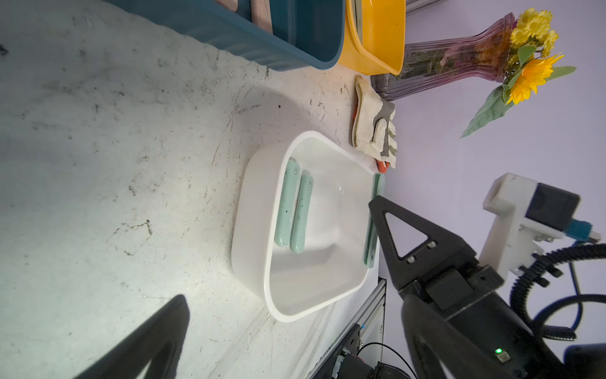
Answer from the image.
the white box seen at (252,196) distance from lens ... 7.5 inches
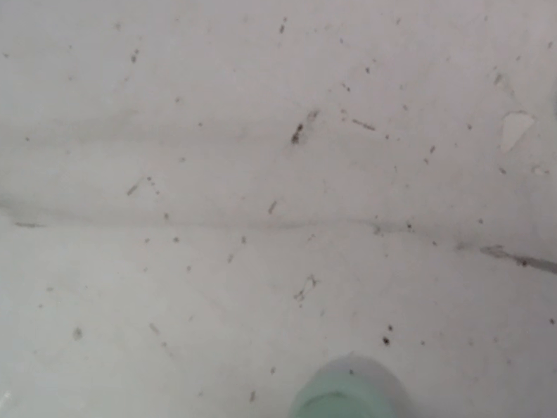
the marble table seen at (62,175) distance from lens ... 4.9 inches
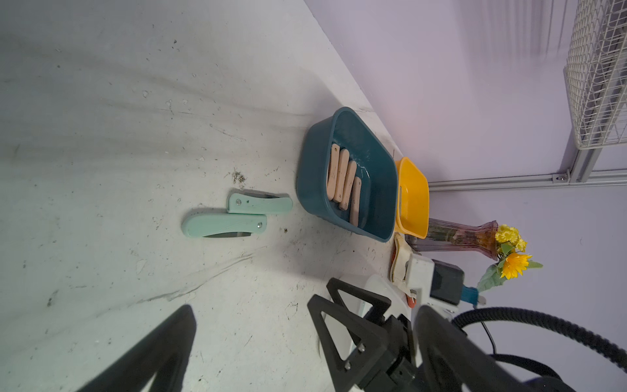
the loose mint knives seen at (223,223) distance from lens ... 9.4 inches
